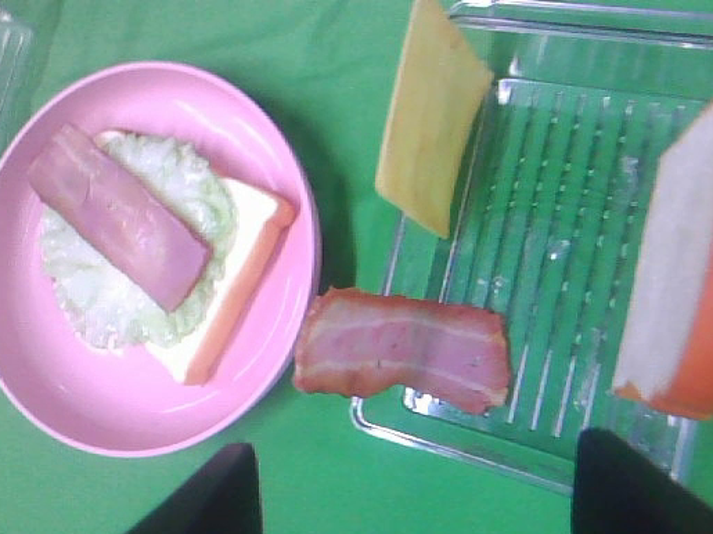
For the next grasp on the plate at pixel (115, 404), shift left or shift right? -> To center on the plate at pixel (115, 404), the arm must translate left.
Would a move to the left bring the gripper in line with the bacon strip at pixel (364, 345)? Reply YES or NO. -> YES
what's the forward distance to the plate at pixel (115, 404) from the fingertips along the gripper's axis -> The approach-axis offset between the TCP and the plate at pixel (115, 404) is 236 millimeters.
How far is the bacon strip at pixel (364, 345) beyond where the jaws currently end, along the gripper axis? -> The remaining forward travel before the fingers are even with the bacon strip at pixel (364, 345) is 162 millimeters.
